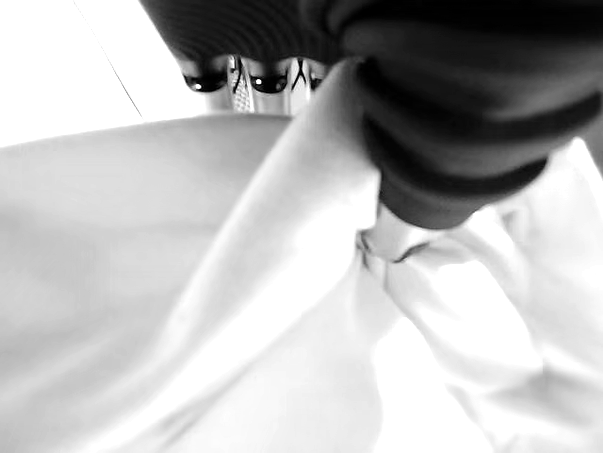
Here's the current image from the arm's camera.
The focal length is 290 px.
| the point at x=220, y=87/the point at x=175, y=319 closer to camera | the point at x=175, y=319 |
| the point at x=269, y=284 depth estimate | 2.8 in |
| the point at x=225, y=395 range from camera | 3.1 in |
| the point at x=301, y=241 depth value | 2.8 in |
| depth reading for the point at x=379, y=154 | 2.5 in |
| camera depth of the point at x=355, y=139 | 2.6 in |
